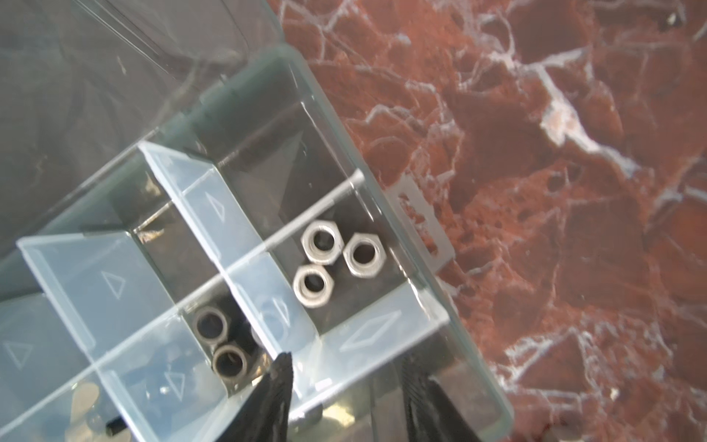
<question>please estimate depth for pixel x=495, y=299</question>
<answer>Approximately 161 millimetres.</answer>
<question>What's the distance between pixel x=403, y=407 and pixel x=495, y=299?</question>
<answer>Approximately 89 millimetres.</answer>
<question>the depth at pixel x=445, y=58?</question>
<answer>Approximately 153 millimetres.</answer>
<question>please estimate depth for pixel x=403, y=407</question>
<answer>Approximately 163 millimetres.</answer>
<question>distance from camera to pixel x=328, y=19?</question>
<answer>Approximately 155 millimetres.</answer>
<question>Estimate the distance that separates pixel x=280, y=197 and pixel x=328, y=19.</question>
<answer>Approximately 108 millimetres.</answer>
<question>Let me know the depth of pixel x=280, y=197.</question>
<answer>Approximately 160 millimetres.</answer>
